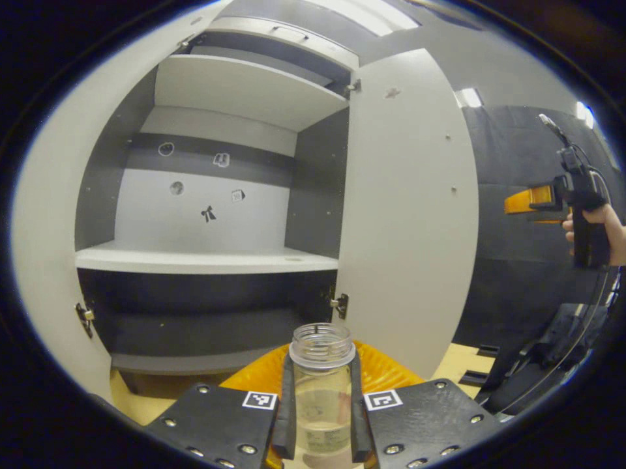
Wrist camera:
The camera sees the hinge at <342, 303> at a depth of 38.7 cm.
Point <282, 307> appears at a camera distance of 58.2 cm.
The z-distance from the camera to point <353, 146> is 41.3 cm.
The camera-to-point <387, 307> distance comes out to 31.0 cm.
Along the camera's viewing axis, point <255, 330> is 42.3 cm out.
